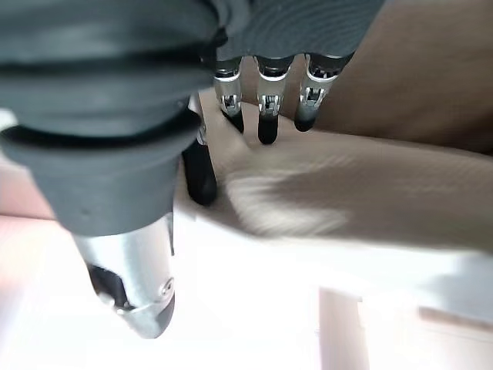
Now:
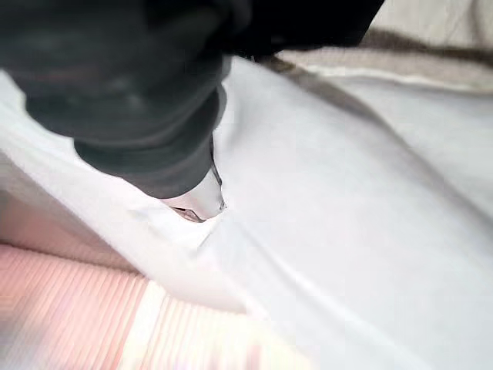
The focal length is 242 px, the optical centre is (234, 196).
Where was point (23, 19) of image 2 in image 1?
on the gripper
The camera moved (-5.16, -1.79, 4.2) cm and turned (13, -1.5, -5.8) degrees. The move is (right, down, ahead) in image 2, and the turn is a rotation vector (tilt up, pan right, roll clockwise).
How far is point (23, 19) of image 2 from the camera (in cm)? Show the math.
In image 1: it moves with the camera, so can't triangulate
Depth ≈ 5.8 cm
